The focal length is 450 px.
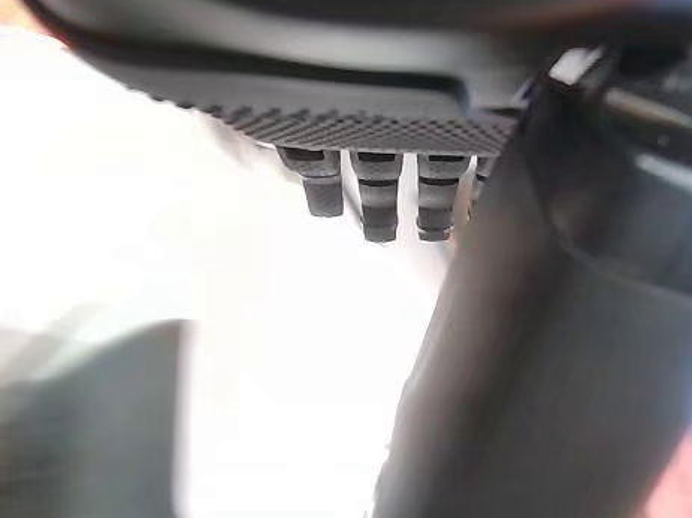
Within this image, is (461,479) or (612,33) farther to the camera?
(461,479)

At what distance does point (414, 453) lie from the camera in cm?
9.2

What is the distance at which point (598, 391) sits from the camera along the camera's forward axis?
0.06m

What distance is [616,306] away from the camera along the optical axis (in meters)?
0.05

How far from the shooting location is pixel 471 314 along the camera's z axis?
0.07 meters

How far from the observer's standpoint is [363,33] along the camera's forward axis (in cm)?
5.6

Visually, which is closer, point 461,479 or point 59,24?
point 59,24

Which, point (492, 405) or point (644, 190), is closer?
point (644, 190)

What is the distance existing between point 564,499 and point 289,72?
80mm

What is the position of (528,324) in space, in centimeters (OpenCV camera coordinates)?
(2.6, 1.0, 6.2)

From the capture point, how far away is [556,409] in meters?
0.07

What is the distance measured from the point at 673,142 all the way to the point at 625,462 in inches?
1.93

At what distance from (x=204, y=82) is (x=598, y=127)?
0.174 feet

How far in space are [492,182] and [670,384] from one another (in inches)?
1.51

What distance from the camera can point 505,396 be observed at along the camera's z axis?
71 mm

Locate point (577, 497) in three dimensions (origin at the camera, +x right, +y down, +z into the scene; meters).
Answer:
(0.038, 0.040, 0.071)

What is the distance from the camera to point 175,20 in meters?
0.06

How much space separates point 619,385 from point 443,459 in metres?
0.04

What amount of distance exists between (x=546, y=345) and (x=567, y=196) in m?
0.02

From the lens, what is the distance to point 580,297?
0.06m

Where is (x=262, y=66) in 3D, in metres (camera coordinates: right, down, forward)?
(-0.011, -0.026, 0.063)
